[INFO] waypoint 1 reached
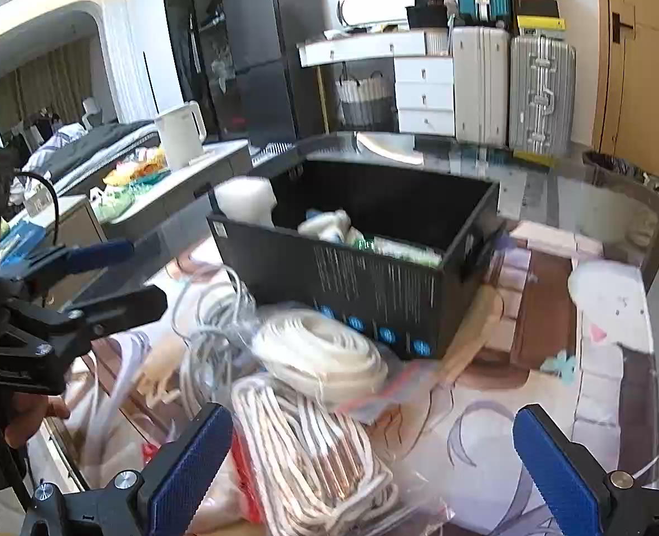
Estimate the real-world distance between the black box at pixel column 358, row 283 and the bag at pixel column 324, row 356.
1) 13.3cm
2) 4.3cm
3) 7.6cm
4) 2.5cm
2) 4.3cm
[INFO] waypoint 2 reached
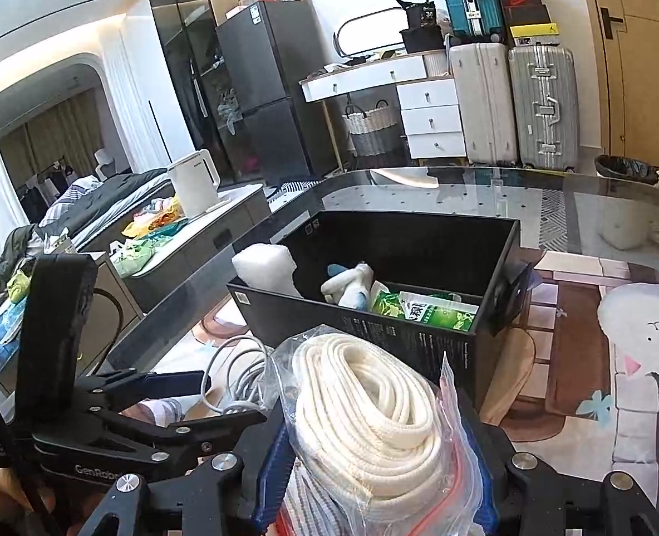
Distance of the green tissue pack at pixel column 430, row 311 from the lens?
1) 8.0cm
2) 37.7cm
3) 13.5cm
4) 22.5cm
4) 22.5cm
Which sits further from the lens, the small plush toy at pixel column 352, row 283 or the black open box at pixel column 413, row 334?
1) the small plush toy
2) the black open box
1) the small plush toy
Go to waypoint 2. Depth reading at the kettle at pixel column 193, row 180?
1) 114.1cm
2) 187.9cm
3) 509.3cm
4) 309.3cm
1) 114.1cm
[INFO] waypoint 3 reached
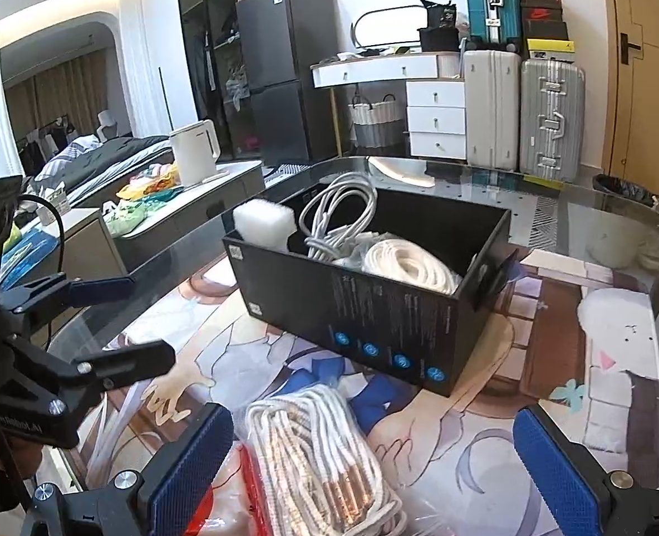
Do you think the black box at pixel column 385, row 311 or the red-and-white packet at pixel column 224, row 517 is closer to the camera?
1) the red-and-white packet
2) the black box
1) the red-and-white packet
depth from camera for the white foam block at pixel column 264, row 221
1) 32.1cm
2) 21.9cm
2) 21.9cm
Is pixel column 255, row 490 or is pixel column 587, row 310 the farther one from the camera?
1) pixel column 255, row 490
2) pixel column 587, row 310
2) pixel column 587, row 310
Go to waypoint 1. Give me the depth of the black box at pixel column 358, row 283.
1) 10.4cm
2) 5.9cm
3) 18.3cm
3) 18.3cm
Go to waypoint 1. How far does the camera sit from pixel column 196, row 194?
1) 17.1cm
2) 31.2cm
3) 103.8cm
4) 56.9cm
3) 103.8cm
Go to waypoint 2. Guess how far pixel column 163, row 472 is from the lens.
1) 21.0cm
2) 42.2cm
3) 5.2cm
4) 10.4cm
4) 10.4cm
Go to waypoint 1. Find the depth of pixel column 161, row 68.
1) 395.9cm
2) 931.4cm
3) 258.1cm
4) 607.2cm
3) 258.1cm
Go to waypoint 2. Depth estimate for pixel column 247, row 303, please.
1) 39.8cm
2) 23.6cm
2) 23.6cm
